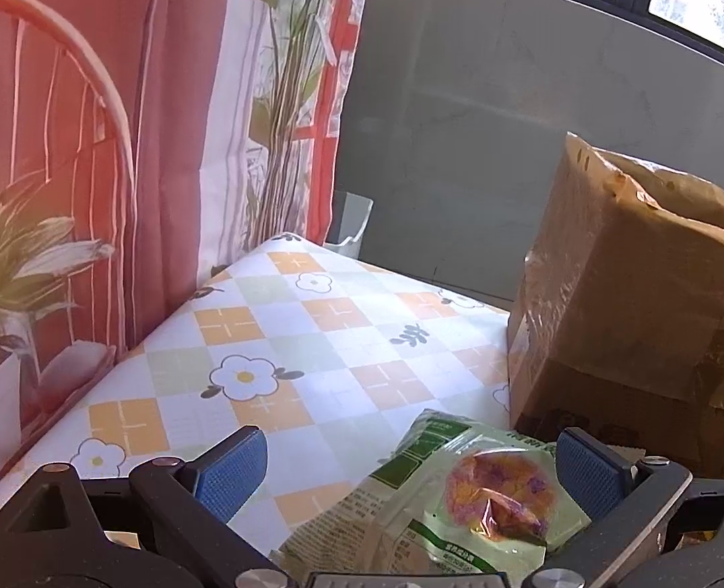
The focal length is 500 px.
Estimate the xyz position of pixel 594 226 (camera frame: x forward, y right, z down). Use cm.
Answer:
(28.9, 14.4, -4.3)

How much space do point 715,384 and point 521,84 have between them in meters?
1.224

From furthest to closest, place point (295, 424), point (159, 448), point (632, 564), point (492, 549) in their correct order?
point (295, 424)
point (159, 448)
point (492, 549)
point (632, 564)

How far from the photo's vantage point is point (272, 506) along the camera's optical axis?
0.296 meters

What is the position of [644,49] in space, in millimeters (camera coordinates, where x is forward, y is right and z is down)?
(1160, 793, -721)

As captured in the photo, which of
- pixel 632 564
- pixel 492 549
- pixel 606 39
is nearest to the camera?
pixel 632 564

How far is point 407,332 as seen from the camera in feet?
1.619

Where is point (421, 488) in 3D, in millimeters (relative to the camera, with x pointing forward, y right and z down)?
(225, 27, 92)

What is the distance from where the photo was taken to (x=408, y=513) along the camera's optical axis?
0.706ft

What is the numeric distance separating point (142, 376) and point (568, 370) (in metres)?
0.321

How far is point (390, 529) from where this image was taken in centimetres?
21.2

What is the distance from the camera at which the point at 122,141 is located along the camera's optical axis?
0.346m

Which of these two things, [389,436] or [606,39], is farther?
[606,39]

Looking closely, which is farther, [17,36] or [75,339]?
[75,339]

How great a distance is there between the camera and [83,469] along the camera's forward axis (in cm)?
28.3

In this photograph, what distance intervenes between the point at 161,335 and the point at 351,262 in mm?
263

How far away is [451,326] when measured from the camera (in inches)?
20.41

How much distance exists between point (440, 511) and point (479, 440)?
0.049 m

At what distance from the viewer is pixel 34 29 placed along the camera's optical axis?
221 millimetres

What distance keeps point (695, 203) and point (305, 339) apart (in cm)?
40.3

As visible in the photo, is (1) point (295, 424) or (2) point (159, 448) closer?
(2) point (159, 448)

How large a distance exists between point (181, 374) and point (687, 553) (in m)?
0.381

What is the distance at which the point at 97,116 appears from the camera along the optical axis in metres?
0.311
